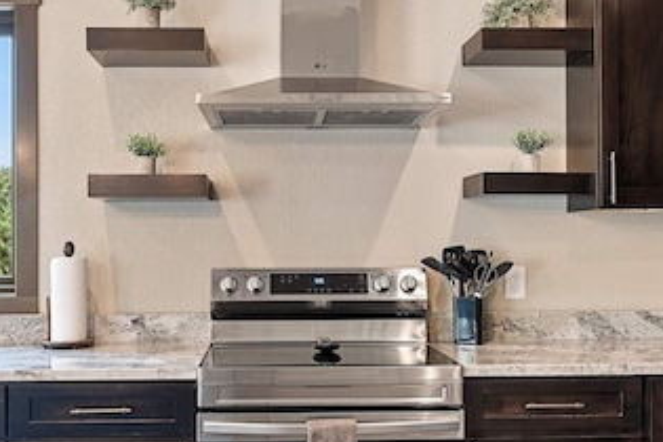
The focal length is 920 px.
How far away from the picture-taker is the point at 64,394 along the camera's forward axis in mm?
2580

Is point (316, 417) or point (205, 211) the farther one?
point (205, 211)

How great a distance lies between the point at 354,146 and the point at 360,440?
1.14 m

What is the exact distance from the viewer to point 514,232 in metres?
3.30

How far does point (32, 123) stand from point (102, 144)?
0.83 ft

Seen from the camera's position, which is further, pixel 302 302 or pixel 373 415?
pixel 302 302

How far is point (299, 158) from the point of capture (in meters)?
3.26

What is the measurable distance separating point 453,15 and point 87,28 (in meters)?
1.29

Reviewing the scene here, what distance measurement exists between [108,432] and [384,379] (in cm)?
79

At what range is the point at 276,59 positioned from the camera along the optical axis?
327 cm

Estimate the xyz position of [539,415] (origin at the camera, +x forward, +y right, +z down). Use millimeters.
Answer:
(2643, 598, 560)

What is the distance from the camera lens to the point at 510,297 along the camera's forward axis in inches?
129

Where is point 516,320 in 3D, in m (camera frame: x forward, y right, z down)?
(3.28, 0.66, 0.36)

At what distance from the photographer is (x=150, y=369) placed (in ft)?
8.49

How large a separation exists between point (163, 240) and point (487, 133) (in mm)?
1216

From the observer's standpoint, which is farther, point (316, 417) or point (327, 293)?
point (327, 293)

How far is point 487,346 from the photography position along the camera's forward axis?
10.2 feet

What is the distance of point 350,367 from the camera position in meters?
2.58

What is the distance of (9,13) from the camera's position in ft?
10.8

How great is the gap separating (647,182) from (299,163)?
1.16 meters

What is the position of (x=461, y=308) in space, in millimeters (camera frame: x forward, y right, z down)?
(3145, 445, 299)
